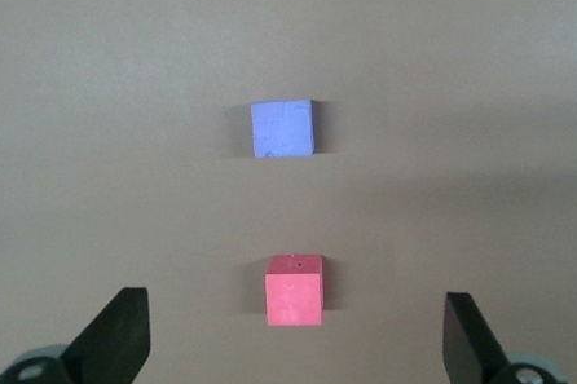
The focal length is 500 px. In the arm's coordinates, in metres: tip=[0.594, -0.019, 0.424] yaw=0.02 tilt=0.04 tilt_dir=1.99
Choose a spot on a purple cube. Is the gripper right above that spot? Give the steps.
Purple cube: at (281, 128)
Spot straight below the gripper: (327, 166)
Offset right in the image ≈ -0.046 m
Offset up in the image ≈ 0.048 m
Image right, in the arm's axes = (cos(yaw), sin(yaw)) = (cos(0.02), sin(0.02)) = (1.000, 0.020)
Image up, in the arm's axes = (-sin(yaw), cos(yaw)) = (-0.020, 1.000)
Move = offset right × image right + offset up × image up = -0.046 × (1.000, 0.020) + 0.048 × (-0.020, 1.000) = (-0.047, 0.047) m
Target = tip + move = (0.594, -0.019) + (-0.047, 0.047) = (0.547, 0.028) m
Distance to move = √((-0.047)² + 0.047²) = 0.066 m
Lined up (within 0.02 m)? 0.066 ≥ 0.02, so no
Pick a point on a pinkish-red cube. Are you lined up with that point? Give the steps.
Pinkish-red cube: at (294, 290)
Spot straight below the gripper: (327, 166)
Offset right in the image ≈ -0.037 m
Offset up in the image ≈ -0.129 m
Image right, in the arm's axes = (cos(yaw), sin(yaw)) = (cos(0.02), sin(0.02)) = (1.000, 0.020)
Image up, in the arm's axes = (-sin(yaw), cos(yaw)) = (-0.020, 1.000)
Move = offset right × image right + offset up × image up = -0.037 × (1.000, 0.020) + (-0.129) × (-0.020, 1.000) = (-0.034, -0.130) m
Target = tip + move = (0.594, -0.019) + (-0.034, -0.130) = (0.560, -0.149) m
Distance to move = √((-0.034)² + (-0.130)²) = 0.134 m
Lined up (within 0.02 m)? 0.134 ≥ 0.02, so no
